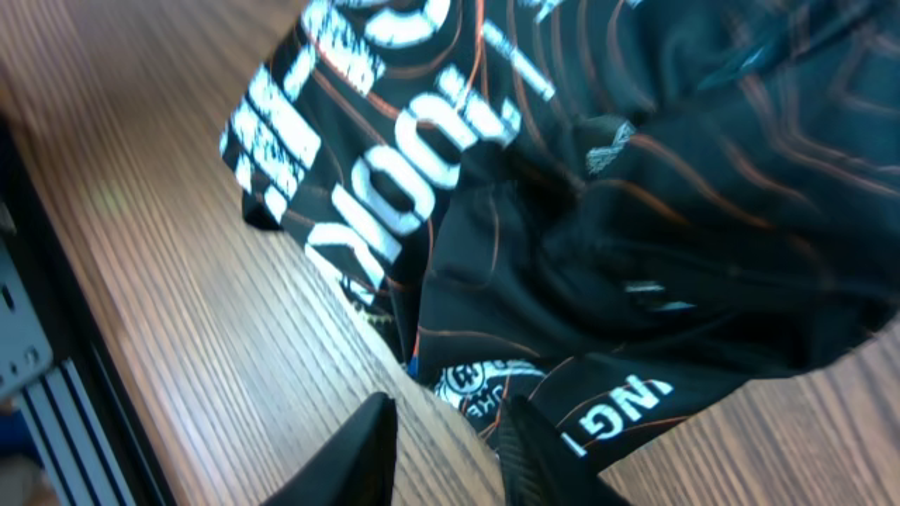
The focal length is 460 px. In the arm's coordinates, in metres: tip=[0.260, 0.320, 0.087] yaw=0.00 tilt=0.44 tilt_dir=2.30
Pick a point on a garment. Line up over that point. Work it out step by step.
Garment: pixel (695, 217)
Where the gripper would land: (495, 345)
Gap right in the image: about 0.053 m
Gap up in the image: about 0.041 m
Image right, in the arm's axes = (cos(yaw), sin(yaw)) = (cos(0.00), sin(0.00)) = (1.000, 0.000)
Image up, in the arm's axes = (-sin(yaw), cos(yaw)) = (0.000, 1.000)
Move = gap right * image right + gap up * image up = 0.053 * (1.000, 0.000) + 0.041 * (0.000, 1.000) = (0.053, 0.041) m
Target = tip + move = (0.260, 0.320) + (0.053, 0.041) = (0.313, 0.361) m
Length of the move = sqrt(0.053^2 + 0.041^2) = 0.067 m
Lined up before the move (within 0.02 m)? 0.067 >= 0.02, so no
